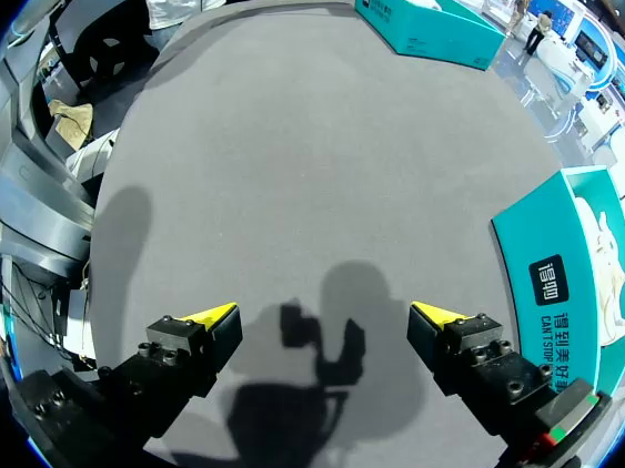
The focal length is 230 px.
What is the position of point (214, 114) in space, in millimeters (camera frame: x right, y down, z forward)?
(-161, -191, 324)

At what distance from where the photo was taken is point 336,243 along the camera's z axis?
10.09 inches

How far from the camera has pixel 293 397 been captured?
8.00 inches

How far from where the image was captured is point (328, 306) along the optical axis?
0.235 m

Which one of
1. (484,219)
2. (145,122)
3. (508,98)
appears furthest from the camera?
(508,98)

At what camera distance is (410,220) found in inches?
10.38

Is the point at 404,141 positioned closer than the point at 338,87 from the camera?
Yes

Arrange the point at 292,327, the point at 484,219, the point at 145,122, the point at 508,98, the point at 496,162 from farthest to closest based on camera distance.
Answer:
the point at 508,98
the point at 145,122
the point at 496,162
the point at 484,219
the point at 292,327

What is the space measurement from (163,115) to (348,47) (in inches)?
16.08

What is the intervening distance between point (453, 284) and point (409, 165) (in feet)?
0.541

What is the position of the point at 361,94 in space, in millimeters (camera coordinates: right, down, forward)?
(79, -230, 334)

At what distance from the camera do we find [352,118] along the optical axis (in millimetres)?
316

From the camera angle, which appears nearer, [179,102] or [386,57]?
[179,102]

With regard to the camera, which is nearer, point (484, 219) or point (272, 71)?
point (484, 219)

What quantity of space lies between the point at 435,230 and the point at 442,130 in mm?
182

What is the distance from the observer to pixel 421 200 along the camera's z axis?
0.272m

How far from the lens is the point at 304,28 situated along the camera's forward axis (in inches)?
16.99

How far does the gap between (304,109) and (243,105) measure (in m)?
0.101

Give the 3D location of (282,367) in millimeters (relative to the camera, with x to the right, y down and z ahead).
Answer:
(-32, 139, 214)

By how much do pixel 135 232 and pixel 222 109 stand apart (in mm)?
234

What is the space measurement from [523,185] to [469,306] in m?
0.255

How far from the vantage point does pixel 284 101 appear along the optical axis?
329mm

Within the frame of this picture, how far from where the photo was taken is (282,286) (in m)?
0.242
